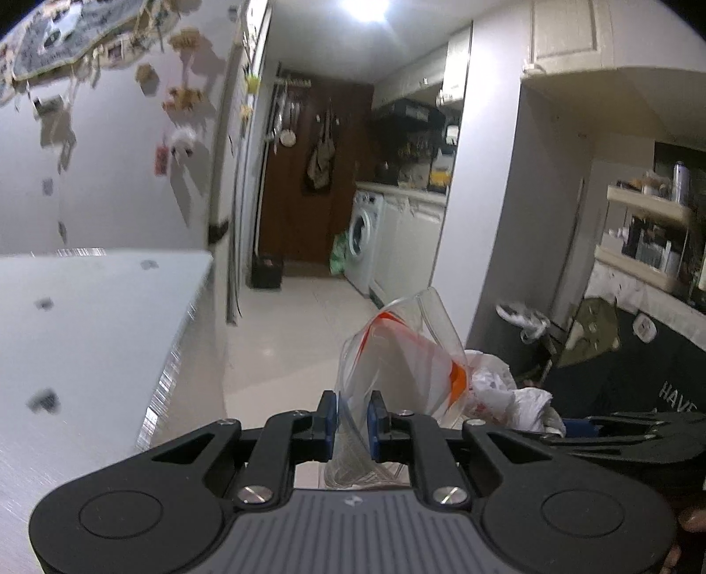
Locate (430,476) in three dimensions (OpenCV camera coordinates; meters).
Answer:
(0.017, 0.034, 0.066)

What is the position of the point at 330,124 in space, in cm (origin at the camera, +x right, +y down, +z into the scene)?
(-20.6, -188.9, 275.5)

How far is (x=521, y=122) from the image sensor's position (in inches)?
39.40

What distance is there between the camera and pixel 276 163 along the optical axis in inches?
108.34

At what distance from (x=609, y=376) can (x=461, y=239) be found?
2.961 feet

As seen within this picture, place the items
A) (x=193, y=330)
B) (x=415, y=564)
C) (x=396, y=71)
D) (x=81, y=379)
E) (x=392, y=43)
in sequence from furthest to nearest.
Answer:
1. (x=396, y=71)
2. (x=392, y=43)
3. (x=193, y=330)
4. (x=81, y=379)
5. (x=415, y=564)

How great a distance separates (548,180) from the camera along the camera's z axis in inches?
43.63

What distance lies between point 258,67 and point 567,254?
188.0cm

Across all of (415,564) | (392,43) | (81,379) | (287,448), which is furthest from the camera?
(392,43)

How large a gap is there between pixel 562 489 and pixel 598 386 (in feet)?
3.56

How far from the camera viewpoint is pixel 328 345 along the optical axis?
188.8cm

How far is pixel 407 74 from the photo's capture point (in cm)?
200.5

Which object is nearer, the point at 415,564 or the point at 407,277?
the point at 415,564

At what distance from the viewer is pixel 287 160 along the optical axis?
2.78 metres

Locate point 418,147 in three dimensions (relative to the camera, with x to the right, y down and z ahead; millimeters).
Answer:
(610, -1595, 2672)

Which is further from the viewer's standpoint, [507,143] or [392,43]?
[392,43]

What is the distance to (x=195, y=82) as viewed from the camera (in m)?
0.76

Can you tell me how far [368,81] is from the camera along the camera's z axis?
2594mm

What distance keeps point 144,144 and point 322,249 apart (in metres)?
2.47

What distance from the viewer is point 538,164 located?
42.49 inches

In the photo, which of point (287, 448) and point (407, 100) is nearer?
point (287, 448)

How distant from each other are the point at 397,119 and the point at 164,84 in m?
2.23

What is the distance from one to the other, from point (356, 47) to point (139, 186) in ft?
6.52
